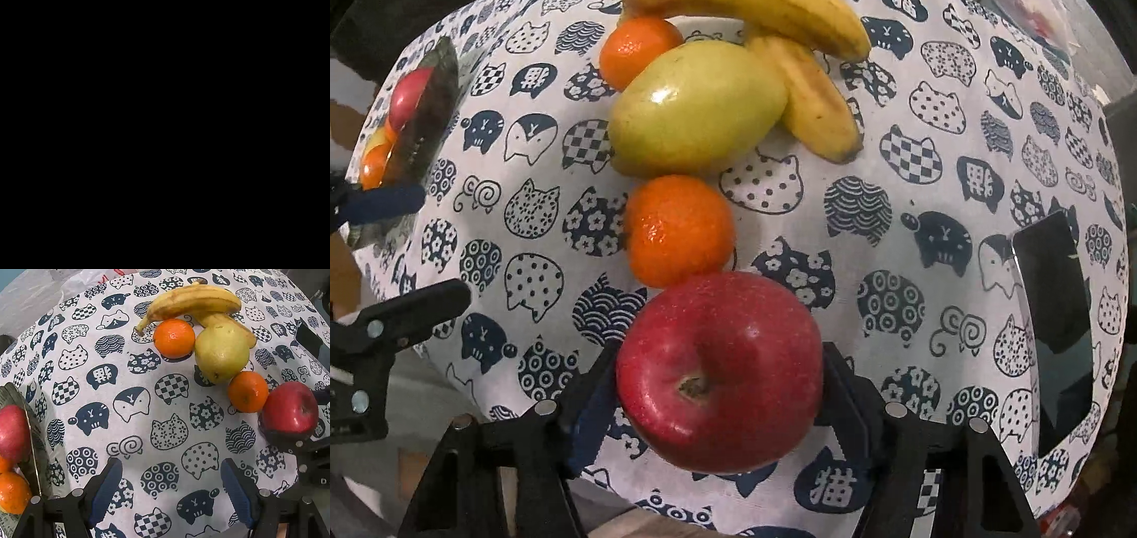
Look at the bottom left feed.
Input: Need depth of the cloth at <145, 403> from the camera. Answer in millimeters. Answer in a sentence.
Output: The z-distance from the camera to the cloth at <145, 403> is 180 mm.
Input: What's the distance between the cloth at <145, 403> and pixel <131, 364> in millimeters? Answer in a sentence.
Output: Going straight from the cloth at <145, 403> to pixel <131, 364> covers 53 mm.
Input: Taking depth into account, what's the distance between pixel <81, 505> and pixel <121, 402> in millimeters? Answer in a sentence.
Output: Pixel <121, 402> lies at a distance from pixel <81, 505> of about 126 mm.
